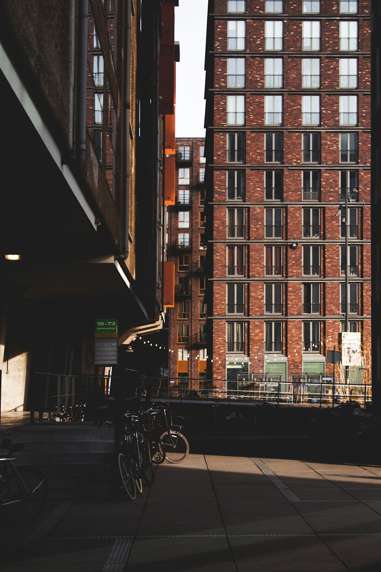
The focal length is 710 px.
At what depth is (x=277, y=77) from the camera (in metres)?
56.2

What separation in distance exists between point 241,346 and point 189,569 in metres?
47.7

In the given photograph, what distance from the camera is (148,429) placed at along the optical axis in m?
14.0

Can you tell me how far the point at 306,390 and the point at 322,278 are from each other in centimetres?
1826

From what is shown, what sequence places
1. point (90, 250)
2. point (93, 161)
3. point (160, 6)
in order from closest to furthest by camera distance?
point (93, 161)
point (90, 250)
point (160, 6)

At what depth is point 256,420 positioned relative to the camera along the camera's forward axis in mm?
25422

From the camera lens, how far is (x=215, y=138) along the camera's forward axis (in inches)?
2206

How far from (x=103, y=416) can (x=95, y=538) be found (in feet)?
21.2

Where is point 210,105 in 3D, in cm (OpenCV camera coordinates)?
(164, -1508, 5900)

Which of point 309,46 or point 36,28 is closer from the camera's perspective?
point 36,28

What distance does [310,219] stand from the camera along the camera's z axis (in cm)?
5534

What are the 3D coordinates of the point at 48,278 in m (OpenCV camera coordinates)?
(-3.70, -0.18, 18.45)

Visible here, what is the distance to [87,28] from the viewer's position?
10086mm

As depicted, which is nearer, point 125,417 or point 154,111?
point 125,417

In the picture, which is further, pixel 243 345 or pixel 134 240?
pixel 243 345

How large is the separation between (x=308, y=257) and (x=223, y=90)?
14.9m

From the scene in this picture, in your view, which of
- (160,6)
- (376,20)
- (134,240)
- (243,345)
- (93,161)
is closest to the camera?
(93,161)

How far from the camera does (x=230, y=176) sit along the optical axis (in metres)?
56.0

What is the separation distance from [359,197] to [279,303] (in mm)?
10276

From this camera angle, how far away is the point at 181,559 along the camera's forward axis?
23.3 ft

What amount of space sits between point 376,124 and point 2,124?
23.2m

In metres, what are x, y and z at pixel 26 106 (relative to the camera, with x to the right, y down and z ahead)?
(-1.60, -1.75, 6.89)

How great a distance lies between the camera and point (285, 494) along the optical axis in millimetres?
11219
